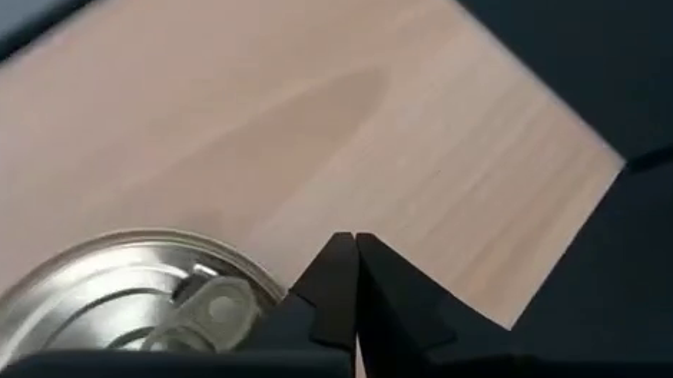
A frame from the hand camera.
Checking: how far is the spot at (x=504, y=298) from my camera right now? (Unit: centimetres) 18.5 centimetres.
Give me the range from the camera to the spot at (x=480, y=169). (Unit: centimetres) 19.8 centimetres.
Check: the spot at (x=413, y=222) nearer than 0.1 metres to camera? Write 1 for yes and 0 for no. 0
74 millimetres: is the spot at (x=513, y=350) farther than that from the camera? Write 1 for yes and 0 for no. 0
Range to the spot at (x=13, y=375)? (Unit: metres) 0.034 metres.
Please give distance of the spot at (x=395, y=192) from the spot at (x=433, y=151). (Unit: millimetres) 26 millimetres.
